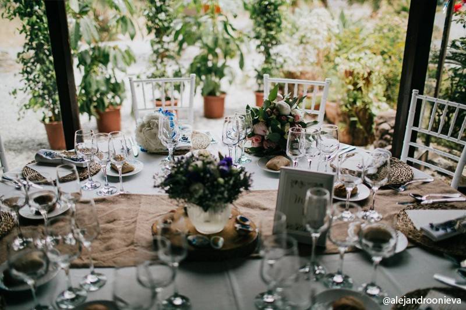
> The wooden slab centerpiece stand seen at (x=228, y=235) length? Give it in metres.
0.278 m
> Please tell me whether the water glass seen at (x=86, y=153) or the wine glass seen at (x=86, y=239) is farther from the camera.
the water glass
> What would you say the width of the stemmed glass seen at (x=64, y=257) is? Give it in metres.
0.071 m
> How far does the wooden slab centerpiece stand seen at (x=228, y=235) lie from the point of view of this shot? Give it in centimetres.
171.9 cm
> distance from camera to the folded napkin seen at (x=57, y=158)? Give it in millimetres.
2171 mm
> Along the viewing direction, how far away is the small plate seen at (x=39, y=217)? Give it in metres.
1.819 m
